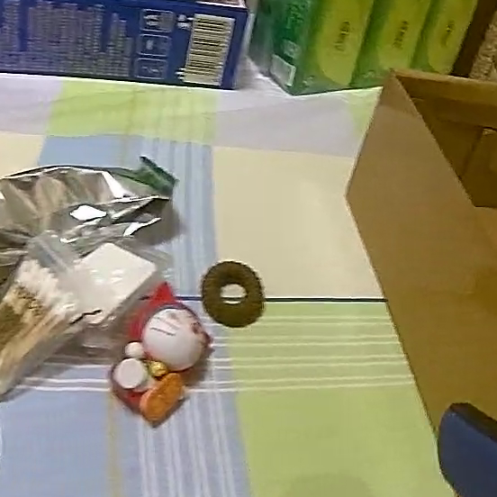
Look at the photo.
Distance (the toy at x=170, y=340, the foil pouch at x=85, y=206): 133 millimetres.
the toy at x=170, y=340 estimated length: 66 millimetres.
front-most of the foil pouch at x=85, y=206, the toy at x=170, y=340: The toy.
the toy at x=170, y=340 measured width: 43 millimetres.
